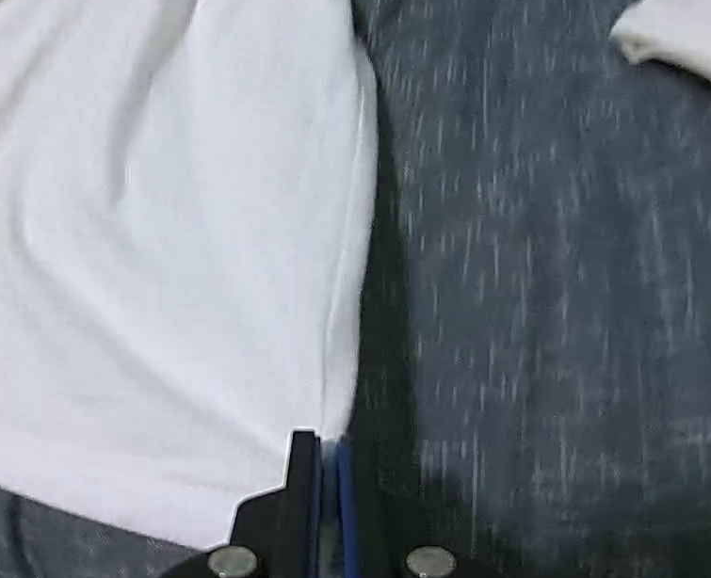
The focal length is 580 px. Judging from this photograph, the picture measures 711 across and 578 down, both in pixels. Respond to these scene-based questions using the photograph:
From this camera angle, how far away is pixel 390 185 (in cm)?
20.2

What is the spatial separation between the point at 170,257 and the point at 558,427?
0.472ft

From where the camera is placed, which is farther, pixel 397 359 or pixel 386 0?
pixel 386 0

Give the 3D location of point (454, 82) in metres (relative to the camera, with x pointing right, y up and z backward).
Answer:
(0.039, 0.081, -0.216)

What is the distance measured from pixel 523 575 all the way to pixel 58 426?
0.163 metres

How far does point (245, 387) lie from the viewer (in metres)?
0.173

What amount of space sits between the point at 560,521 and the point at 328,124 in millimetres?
152

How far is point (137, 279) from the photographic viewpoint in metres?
0.203

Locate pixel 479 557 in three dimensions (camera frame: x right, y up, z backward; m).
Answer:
(0.033, -0.070, -0.138)

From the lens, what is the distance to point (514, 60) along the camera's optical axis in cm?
21.1

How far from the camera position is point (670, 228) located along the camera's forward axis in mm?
162

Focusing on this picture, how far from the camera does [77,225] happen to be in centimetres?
22.1

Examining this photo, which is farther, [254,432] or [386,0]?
[386,0]

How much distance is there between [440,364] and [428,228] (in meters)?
0.047

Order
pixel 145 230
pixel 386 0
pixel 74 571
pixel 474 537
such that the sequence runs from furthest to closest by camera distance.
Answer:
pixel 386 0, pixel 145 230, pixel 74 571, pixel 474 537

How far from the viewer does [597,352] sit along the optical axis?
15.2 cm

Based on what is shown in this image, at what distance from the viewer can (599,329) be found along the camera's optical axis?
15.5cm

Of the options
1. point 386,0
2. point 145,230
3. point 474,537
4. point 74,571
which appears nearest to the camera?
point 474,537

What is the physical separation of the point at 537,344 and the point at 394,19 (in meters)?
0.165

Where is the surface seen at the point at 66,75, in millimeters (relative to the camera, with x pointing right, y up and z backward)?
(-154, 116, -270)

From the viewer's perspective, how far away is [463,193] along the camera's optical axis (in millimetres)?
191

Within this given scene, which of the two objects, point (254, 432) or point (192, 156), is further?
point (192, 156)

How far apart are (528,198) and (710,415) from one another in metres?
0.089
